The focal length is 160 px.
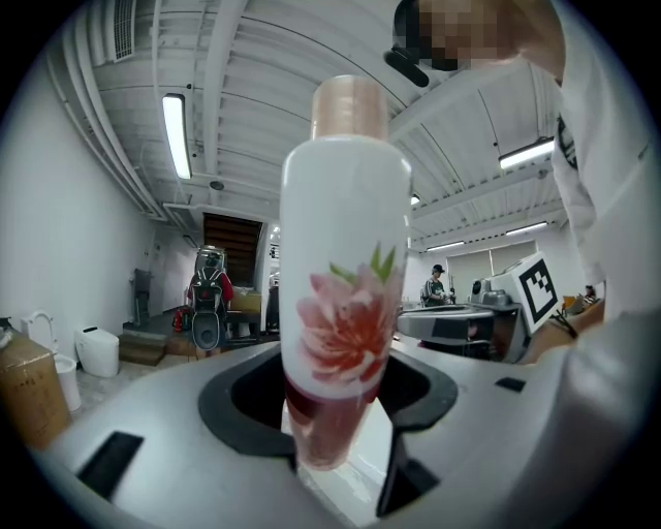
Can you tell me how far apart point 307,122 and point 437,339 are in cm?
204.4

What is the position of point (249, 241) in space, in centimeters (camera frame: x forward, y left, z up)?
(372.8, 203.8, 55.4)

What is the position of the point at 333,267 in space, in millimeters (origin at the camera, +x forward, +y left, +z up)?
(52, -1, -1)

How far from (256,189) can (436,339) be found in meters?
3.086

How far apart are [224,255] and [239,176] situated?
1611 mm

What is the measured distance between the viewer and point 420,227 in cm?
392.3

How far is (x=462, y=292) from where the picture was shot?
462.9 centimetres

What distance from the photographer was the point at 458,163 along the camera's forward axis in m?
1.629

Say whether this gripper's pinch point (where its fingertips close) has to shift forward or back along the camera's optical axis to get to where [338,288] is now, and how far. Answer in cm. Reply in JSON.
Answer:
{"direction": "back", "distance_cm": 5.7}

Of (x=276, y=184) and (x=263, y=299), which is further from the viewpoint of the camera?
(x=263, y=299)

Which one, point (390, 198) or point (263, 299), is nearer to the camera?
point (390, 198)

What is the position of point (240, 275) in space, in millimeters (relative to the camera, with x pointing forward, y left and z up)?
(4269, 2641, -378)

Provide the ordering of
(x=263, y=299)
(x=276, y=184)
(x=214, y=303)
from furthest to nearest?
(x=263, y=299) → (x=276, y=184) → (x=214, y=303)

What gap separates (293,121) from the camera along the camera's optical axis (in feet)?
4.323

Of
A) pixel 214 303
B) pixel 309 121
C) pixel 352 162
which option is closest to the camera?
pixel 352 162

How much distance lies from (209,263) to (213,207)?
1343 mm

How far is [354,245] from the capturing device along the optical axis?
51 mm

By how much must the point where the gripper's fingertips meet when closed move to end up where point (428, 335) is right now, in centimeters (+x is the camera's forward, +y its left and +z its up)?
(4.5, -10.9, -3.2)

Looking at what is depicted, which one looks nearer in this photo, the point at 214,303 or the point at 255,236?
the point at 214,303

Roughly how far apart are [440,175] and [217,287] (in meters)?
3.574

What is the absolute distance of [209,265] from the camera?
189.0 cm

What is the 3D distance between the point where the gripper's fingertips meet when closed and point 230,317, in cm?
272.2

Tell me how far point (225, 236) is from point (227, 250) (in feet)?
1.491

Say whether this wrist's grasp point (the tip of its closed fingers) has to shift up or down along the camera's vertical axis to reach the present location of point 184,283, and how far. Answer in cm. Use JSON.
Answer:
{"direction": "down", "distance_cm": 64.8}

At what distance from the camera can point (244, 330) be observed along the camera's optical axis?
9.212 ft

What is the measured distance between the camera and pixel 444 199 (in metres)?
2.471

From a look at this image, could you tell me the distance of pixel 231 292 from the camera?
1.934 metres
